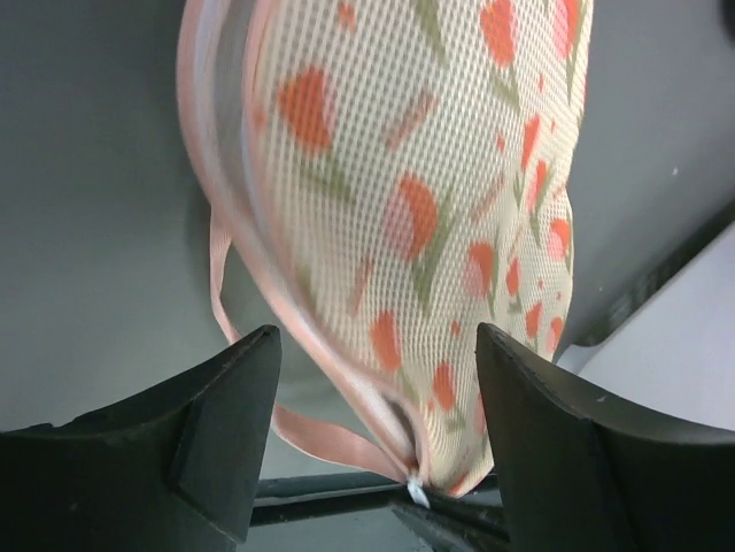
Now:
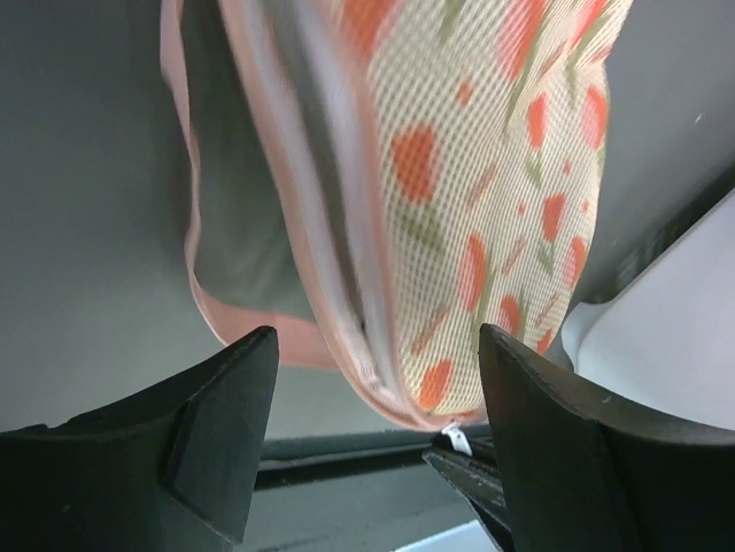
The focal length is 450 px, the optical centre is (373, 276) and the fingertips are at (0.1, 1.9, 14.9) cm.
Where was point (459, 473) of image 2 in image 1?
[418, 524]
